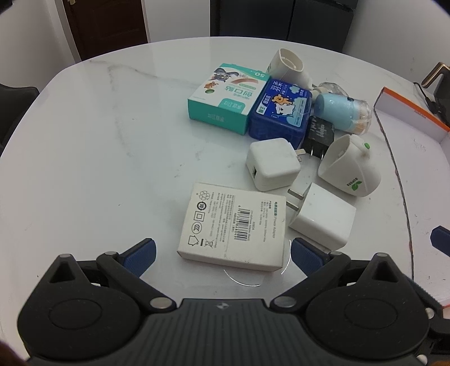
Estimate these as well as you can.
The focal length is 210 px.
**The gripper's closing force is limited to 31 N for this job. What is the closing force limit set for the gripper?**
31 N

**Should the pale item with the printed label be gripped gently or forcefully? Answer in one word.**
Gently

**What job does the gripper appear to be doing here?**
It seems to be picking up small items from a white table.

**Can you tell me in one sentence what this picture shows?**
A black two-fingered gripper is over a white table holding a pale labelled block, a few white plug-like pieces, coiled cables, and a green and a blue box.

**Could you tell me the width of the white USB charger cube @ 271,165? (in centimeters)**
4.7

